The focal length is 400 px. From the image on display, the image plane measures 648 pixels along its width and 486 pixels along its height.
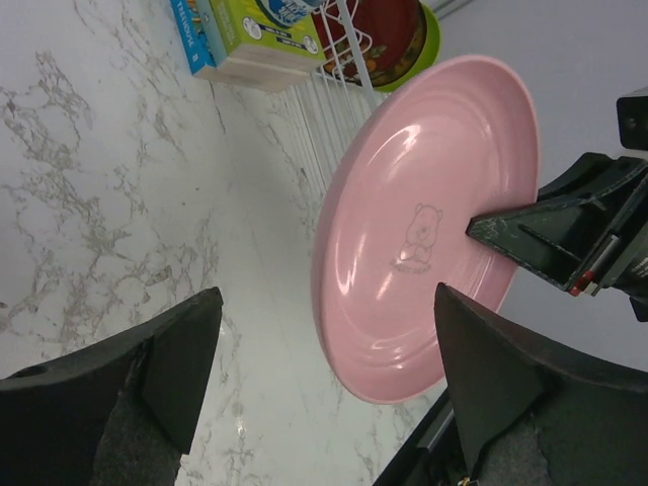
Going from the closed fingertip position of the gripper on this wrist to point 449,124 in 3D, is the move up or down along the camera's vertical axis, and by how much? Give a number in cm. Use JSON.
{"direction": "up", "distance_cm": 8.6}

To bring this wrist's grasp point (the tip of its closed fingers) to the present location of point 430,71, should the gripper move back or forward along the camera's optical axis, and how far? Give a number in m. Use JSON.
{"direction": "forward", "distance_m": 0.024}

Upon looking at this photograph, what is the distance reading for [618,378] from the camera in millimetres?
62

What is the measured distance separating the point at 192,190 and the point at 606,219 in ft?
1.088

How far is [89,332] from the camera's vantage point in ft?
0.892

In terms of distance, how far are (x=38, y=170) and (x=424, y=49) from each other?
0.567 meters

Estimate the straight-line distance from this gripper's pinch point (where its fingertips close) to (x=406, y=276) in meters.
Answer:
0.102

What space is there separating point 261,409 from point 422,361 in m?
0.187

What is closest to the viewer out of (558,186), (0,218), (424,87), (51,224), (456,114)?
(424,87)

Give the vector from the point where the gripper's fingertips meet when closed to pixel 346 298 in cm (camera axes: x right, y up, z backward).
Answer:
(1.1, -0.9, -5.7)

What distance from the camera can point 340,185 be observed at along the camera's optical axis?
0.158m

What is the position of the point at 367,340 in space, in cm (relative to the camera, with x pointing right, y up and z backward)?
(2.1, -5.4, -22.4)

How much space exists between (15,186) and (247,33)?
23.7cm

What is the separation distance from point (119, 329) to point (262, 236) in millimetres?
172

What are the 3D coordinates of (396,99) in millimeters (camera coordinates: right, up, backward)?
(28, 60, -165)

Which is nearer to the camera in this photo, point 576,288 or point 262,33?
point 576,288

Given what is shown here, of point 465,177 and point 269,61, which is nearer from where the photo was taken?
point 465,177

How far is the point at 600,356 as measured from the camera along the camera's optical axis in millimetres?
765

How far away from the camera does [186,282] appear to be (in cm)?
33.9

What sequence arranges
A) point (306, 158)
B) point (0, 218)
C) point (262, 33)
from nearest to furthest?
point (0, 218) < point (262, 33) < point (306, 158)

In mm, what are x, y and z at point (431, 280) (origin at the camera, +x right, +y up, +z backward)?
(67, -24, -259)

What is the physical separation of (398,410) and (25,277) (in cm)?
46.0

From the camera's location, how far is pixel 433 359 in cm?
25.3

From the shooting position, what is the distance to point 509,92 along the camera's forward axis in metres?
0.223

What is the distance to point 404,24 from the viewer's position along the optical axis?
530 mm

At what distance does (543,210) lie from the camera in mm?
269

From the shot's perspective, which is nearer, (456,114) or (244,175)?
(456,114)
